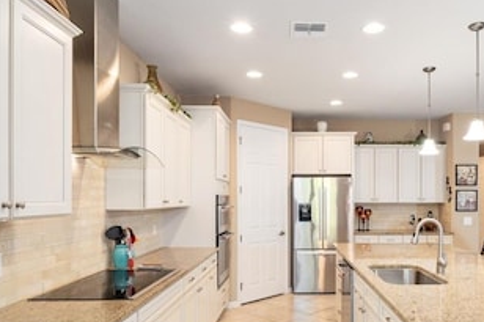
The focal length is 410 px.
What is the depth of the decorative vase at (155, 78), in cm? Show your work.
Edge pixels: (151, 64), (161, 94)
Physical span ≈ 24.7 cm
Apparent span = √((161 − 151)² + (94 − 64)²) = 32 px
Depth = focal length × physical span / apparent span = 410 × 24.7 / 32 = 316.5 cm
